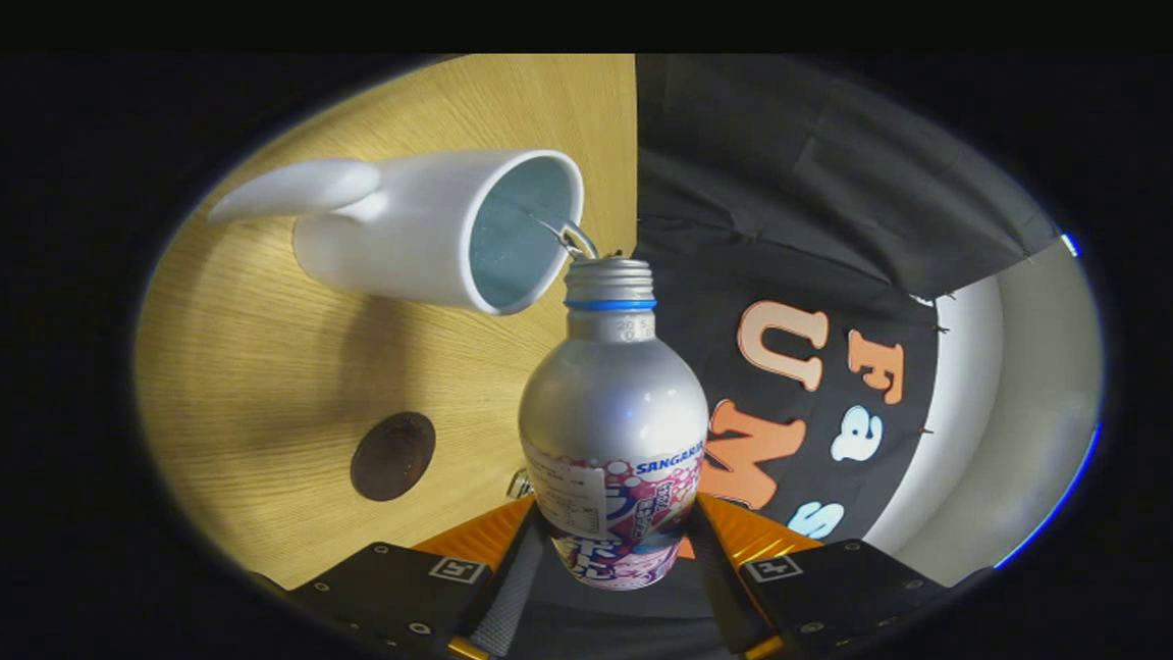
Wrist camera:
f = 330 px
Q: width of the silver aluminium juice bottle?
A: I'd say 2.5 in.
Q: i need the depth for the silver aluminium juice bottle
A: I'd estimate 3.6 in.
